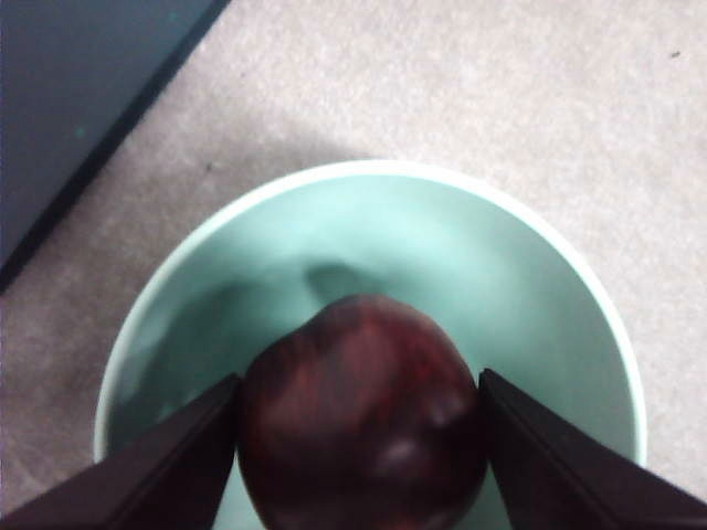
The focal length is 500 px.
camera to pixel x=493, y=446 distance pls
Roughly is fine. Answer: The depth is 4 inches.
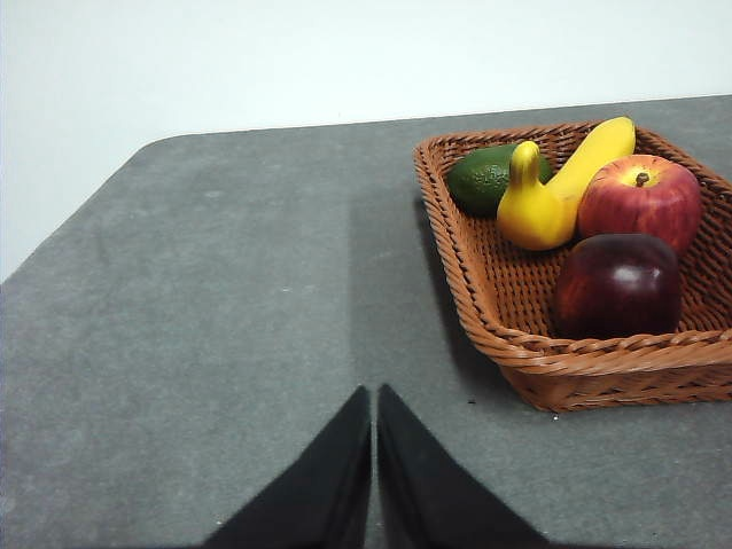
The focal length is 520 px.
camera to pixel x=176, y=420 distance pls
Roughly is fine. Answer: The depth is 11 inches.
